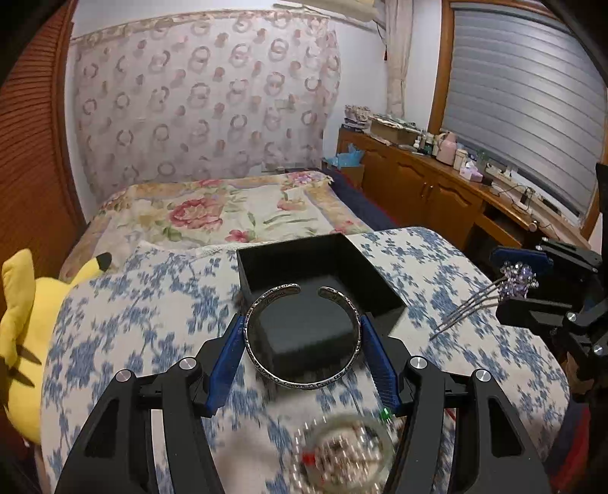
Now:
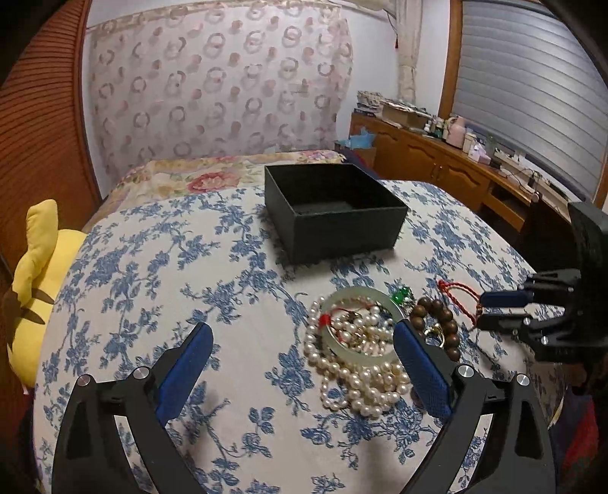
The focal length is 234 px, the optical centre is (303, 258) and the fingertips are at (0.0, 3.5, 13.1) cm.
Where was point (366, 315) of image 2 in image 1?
[352, 442]
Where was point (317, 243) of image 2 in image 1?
[299, 359]
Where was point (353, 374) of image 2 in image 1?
out of view
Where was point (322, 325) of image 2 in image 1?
[306, 463]
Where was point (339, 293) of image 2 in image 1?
[324, 422]
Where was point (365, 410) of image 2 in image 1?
out of view
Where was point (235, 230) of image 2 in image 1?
[209, 328]
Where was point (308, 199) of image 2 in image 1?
[288, 275]
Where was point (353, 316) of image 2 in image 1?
[338, 444]
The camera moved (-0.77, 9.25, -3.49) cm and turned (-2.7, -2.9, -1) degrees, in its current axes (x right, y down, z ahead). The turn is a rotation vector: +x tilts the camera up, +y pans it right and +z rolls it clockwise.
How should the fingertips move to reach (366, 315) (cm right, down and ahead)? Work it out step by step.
Match in image 1: (352, 442)
Lens distortion: too large to triangulate
Depth ~ 17.1 cm
Right of the camera ~ 4.8 cm
Down from the camera ~ 4.4 cm
From the fingertips = (right, down, depth) - fingertips = (4.8, 4.4, 17.1) - (0.0, 3.5, 13.1) = (4.8, 0.9, 4.0) cm
Between the fingers? no
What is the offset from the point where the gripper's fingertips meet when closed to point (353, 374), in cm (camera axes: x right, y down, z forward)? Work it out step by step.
Match in image 1: out of view, so can't triangulate
Depth ~ 14.0 cm
Right of the camera ~ 3.3 cm
Down from the camera ~ 7.7 cm
From the fingertips = (right, down, depth) - fingertips = (3.3, 7.7, 14.0) - (0.0, 3.5, 13.1) = (3.3, 4.2, 0.9) cm
Between the fingers? no
